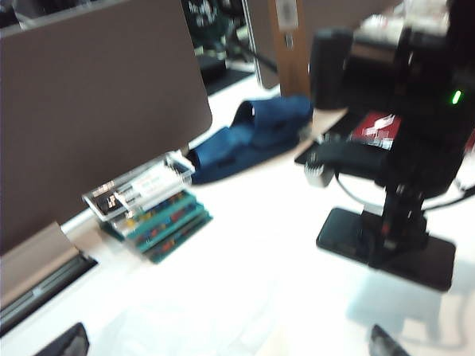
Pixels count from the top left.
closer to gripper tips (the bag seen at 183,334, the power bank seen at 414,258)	power bank
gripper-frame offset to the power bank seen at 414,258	16.3 cm right; 15.9 cm down; 22.8 cm forward
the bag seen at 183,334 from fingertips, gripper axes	9.0 cm left; 29.6 cm down; 24.4 cm forward
